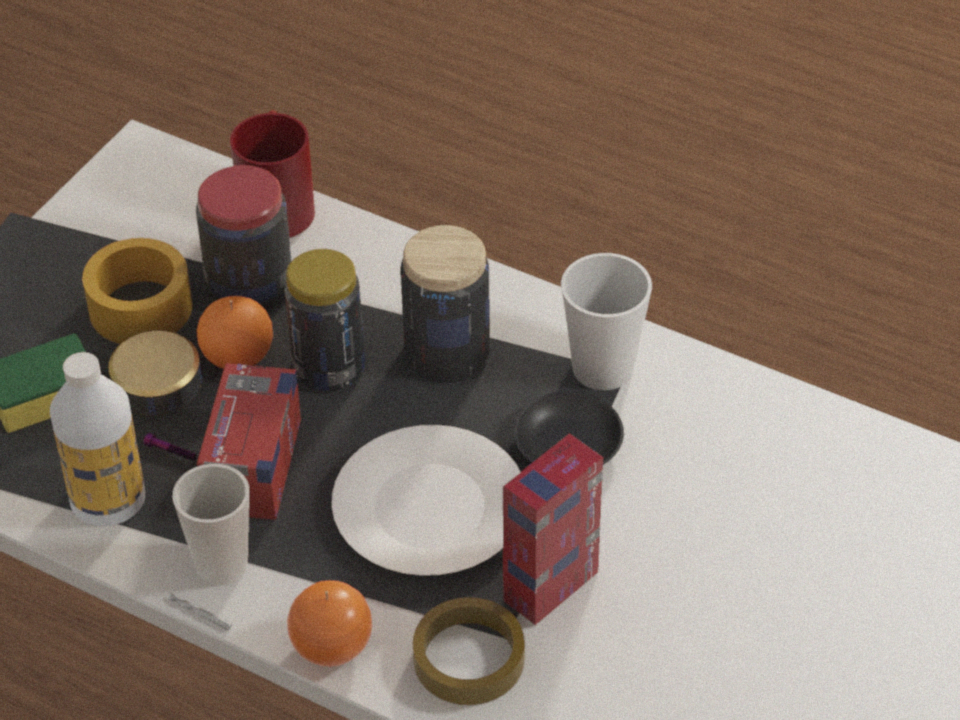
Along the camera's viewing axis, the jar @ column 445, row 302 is 2.10m out.
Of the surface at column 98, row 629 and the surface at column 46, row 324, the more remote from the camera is the surface at column 98, row 629.
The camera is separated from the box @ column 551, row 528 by 1.91m.
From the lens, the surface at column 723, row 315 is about 3.39m away.
